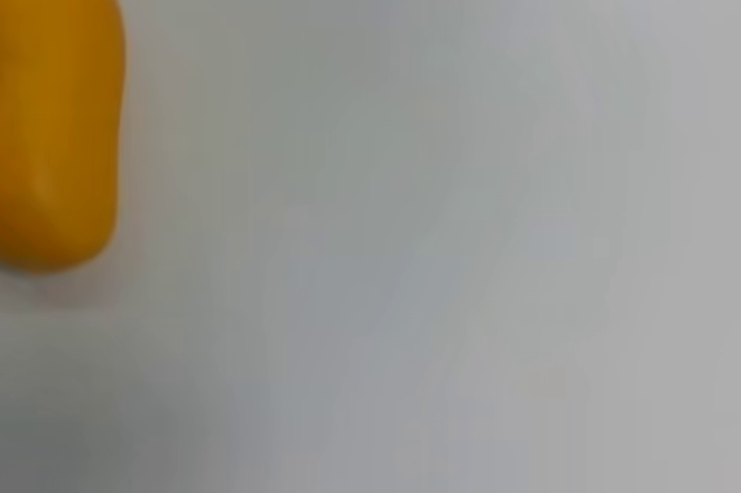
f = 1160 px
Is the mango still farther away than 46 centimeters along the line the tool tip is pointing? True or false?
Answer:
false
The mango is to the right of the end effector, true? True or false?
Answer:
false
